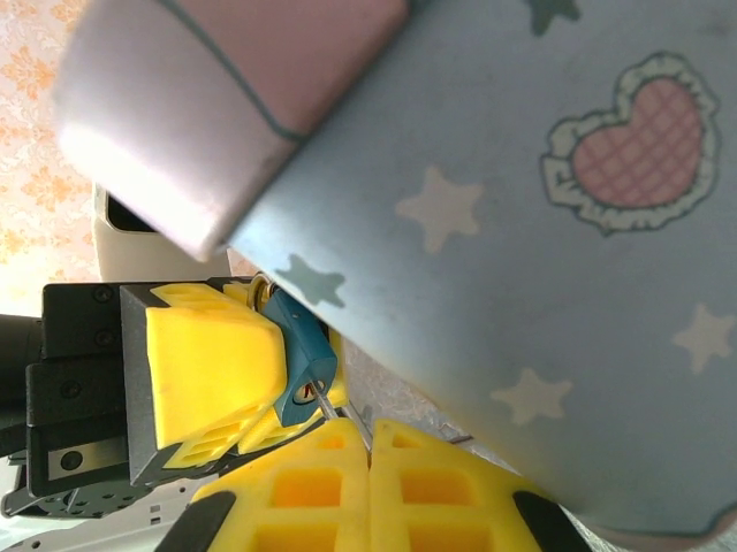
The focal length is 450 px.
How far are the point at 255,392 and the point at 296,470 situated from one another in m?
0.039

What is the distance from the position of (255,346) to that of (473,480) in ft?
0.194

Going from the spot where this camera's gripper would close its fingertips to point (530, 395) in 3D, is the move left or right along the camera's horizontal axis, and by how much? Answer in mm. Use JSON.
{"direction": "right", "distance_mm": 20}

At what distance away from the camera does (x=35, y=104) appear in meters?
0.566

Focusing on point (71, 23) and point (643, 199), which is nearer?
point (643, 199)

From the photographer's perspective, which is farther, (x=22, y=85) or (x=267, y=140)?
(x=22, y=85)

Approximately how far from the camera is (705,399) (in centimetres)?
5.3

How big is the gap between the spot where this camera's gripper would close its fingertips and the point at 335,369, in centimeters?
2.2

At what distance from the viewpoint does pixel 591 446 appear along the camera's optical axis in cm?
5.7

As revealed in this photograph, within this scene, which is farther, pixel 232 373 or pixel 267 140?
pixel 232 373

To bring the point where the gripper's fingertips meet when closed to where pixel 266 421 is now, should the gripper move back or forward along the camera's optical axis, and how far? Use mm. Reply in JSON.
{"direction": "forward", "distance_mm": 27}

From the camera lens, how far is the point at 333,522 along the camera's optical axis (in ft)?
0.190

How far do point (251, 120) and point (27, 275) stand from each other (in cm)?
72.6

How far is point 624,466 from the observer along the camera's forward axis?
57mm

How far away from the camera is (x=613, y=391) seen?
0.054 metres

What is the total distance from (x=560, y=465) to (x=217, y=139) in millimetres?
60

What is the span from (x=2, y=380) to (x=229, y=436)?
12.7 centimetres

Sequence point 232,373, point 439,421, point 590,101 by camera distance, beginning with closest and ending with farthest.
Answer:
point 590,101, point 232,373, point 439,421

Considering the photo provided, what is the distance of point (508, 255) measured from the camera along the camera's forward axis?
0.170 ft

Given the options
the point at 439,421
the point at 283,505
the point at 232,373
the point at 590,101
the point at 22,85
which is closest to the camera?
the point at 590,101

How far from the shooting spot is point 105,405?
148 mm

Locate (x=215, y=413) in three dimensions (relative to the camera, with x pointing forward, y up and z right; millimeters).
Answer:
(107, -34, -38)

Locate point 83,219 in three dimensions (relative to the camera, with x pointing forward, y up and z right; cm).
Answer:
(61.9, 7.4, -40.2)

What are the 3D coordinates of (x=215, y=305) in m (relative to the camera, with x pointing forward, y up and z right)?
(0.119, -0.009, -0.042)

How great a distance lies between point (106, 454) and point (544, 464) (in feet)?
0.477

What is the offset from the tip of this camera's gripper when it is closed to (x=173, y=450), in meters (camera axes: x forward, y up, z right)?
(0.019, -0.010, -0.051)

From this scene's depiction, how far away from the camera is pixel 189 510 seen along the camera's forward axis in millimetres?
61
